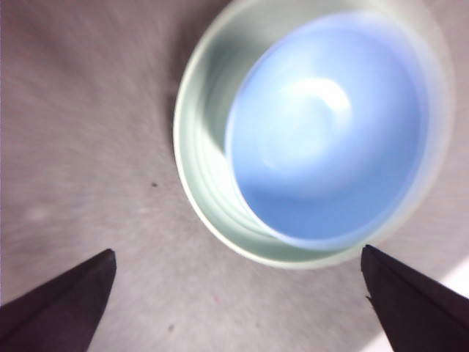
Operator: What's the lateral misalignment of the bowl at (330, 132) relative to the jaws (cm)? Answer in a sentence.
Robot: To be in line with the bowl at (330, 132), the fingertips should slide 6.7 centimeters right.
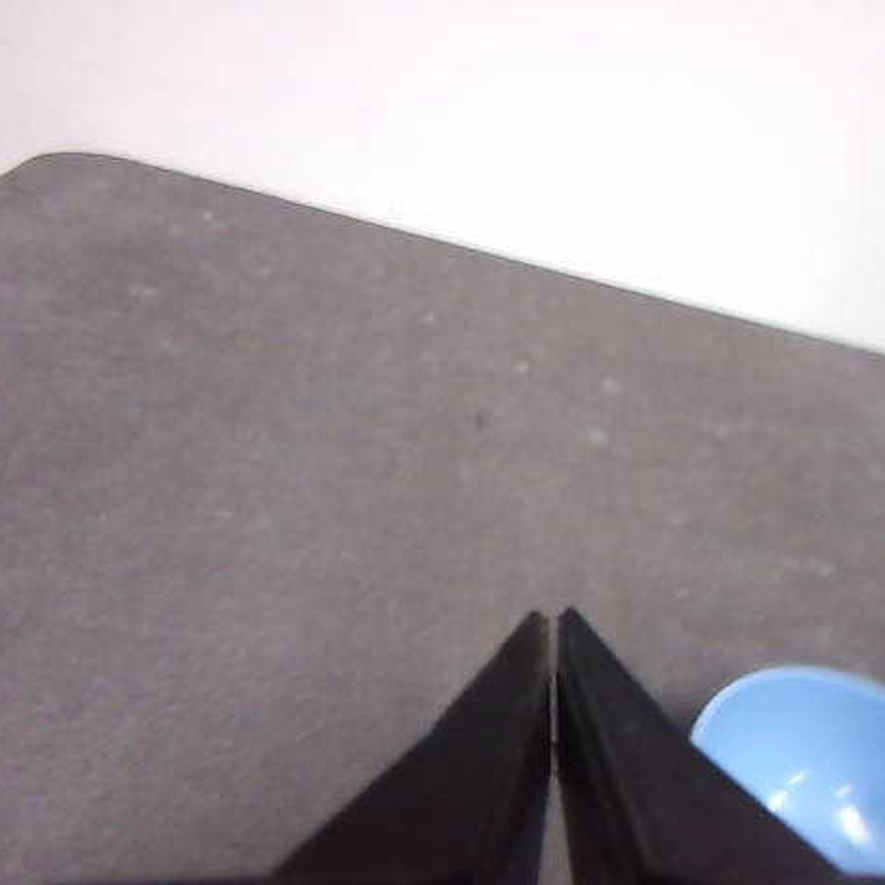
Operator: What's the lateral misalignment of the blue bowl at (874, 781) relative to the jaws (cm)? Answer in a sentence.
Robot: To be in line with the blue bowl at (874, 781), the fingertips should slide 12.1 centimeters right.
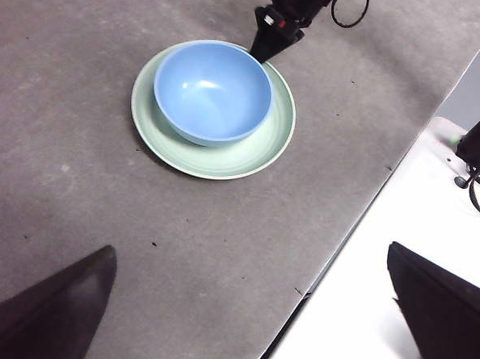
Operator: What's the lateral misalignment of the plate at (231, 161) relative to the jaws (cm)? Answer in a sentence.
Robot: To be in line with the plate at (231, 161), the fingertips should slide 2.8 centimeters left.
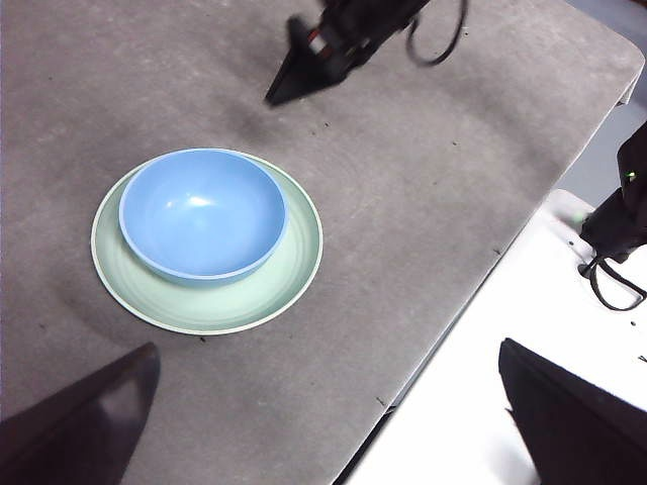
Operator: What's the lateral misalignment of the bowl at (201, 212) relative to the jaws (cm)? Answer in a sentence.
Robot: To be in line with the bowl at (201, 212), the fingertips should slide 12.5 centimeters left.
